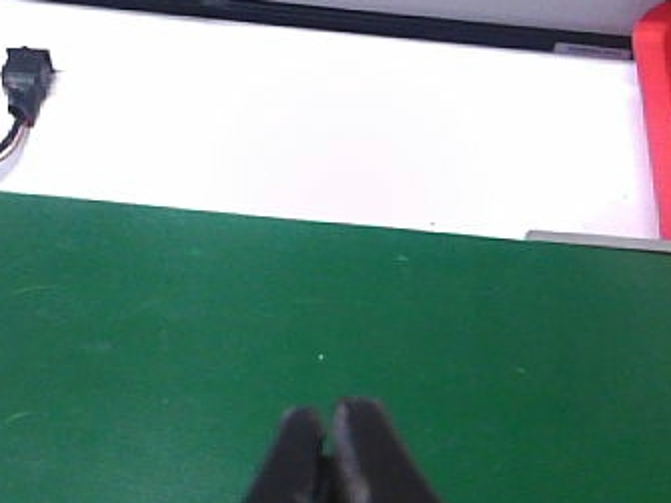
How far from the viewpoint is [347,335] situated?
31.9 cm

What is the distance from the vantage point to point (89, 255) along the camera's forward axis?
1.091 ft

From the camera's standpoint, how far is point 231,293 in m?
0.326

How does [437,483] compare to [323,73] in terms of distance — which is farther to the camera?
[323,73]

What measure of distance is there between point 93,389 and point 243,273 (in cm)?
6.2

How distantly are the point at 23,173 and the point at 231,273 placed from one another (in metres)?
0.158

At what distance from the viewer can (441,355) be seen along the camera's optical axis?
0.316 meters

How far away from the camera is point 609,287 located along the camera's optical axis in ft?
1.089

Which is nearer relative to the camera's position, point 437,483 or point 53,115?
point 437,483

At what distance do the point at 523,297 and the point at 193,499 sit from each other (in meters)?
0.125

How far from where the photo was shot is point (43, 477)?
289 millimetres

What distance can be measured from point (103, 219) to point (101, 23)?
7.59 inches

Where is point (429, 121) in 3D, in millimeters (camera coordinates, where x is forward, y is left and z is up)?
(467, -45, 62)

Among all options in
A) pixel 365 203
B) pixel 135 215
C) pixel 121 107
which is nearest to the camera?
pixel 135 215

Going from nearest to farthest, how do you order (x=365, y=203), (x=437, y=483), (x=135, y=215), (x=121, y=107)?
1. (x=437, y=483)
2. (x=135, y=215)
3. (x=365, y=203)
4. (x=121, y=107)

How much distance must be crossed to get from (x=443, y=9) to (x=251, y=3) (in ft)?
0.323

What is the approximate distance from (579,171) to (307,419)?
363 mm

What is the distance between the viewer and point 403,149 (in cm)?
45.6

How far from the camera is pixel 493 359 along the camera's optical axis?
1.036ft

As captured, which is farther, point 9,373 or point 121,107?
point 121,107

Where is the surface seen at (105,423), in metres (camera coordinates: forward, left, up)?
(0.299, 0.069, -0.052)

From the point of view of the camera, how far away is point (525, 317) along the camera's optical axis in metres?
0.325

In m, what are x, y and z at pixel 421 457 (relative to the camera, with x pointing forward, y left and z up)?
(0.296, -0.026, -0.061)
